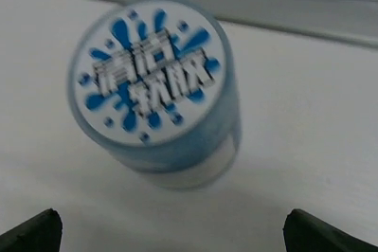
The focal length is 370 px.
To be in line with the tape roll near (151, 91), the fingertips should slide 0.8 centimeters left.
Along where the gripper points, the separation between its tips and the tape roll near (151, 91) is 3.7 centimeters.
